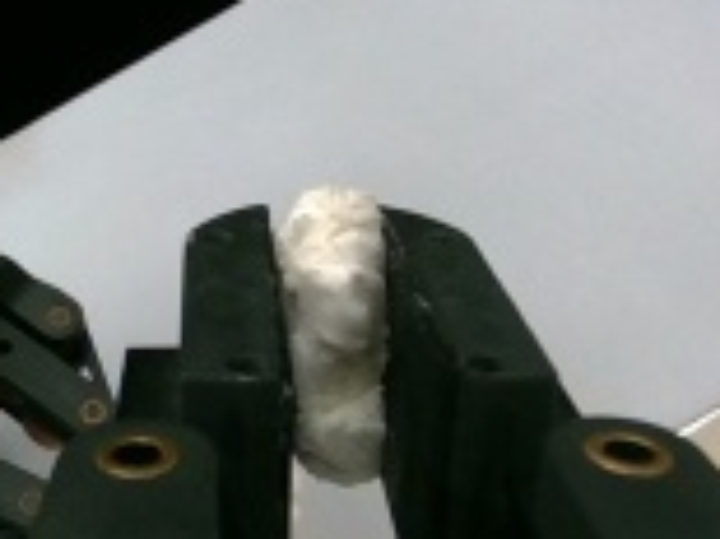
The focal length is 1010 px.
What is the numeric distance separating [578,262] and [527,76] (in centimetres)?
9.4

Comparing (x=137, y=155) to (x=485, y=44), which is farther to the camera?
(x=137, y=155)

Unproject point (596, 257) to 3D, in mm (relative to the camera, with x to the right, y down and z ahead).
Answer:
(62, -3, 278)

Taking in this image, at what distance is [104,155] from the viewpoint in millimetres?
433

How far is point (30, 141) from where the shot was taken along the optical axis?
0.476 metres

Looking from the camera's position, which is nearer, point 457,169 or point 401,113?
point 457,169

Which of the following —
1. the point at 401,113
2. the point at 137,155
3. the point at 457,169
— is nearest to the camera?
the point at 457,169

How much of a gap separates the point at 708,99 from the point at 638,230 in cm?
5.4

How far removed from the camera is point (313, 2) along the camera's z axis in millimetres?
458

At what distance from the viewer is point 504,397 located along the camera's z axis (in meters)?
0.076

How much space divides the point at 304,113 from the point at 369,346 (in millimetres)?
305

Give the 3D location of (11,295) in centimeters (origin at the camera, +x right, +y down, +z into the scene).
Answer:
(-7.4, 0.5, 20.8)

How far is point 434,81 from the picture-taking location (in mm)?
371

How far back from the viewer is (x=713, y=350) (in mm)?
242

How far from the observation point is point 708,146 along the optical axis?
0.292 m

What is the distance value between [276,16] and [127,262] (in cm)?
15.8

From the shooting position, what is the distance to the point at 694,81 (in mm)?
314

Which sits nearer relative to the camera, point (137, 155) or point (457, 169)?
point (457, 169)

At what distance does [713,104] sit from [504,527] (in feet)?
0.818

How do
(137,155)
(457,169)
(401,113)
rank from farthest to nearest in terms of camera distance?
(137,155)
(401,113)
(457,169)

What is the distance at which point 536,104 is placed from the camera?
336mm

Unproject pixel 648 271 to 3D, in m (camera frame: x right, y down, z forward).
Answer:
(0.072, 0.000, 0.267)

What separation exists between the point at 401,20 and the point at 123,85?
146mm
